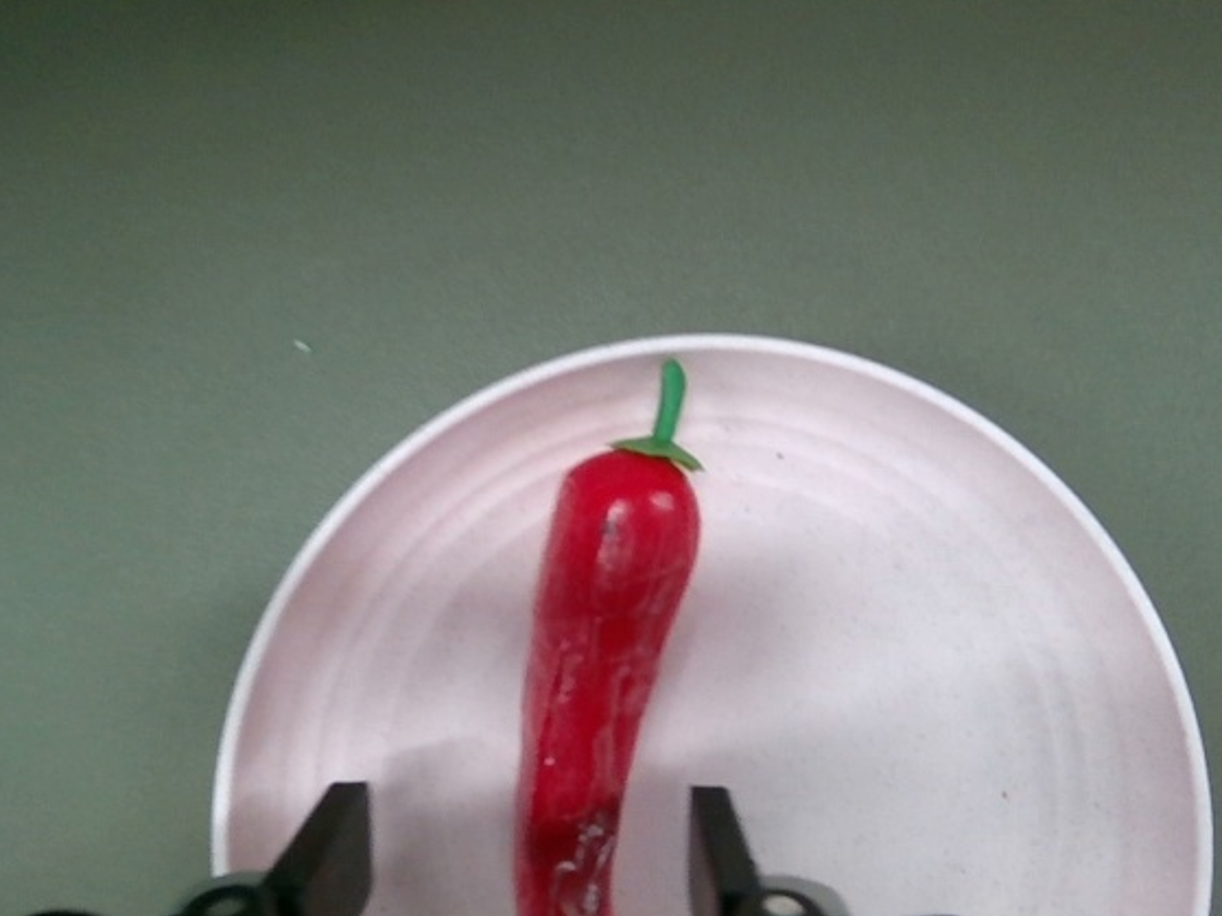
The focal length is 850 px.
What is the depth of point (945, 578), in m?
0.185
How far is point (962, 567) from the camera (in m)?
0.184
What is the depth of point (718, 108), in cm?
20.1
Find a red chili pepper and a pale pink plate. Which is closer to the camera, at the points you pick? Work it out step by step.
Red chili pepper: pixel (602, 650), depth ≈ 16.7 cm
Pale pink plate: pixel (923, 691), depth ≈ 18.7 cm
Compare the depths: 16.7 < 18.7
Closer to the camera: red chili pepper
